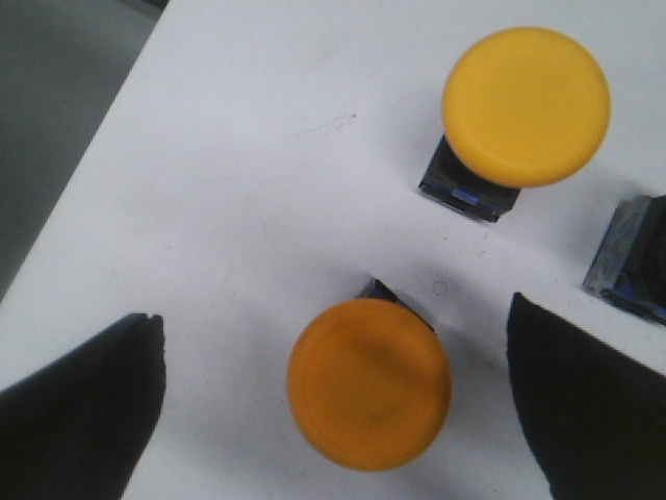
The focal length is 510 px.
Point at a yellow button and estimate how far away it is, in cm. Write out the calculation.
Position in the image: (526, 101)
Edge pixels: (442, 107), (609, 107)
Size in pixels = 609 − 442 = 167 px
Actual size ≈ 3.8 cm
Depth = focal length × actual size ÷ size in pixels = 510 × 3.8 ÷ 167 = 11.6 cm
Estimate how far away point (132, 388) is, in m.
0.088
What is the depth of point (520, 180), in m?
0.120
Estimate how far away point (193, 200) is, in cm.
20.1
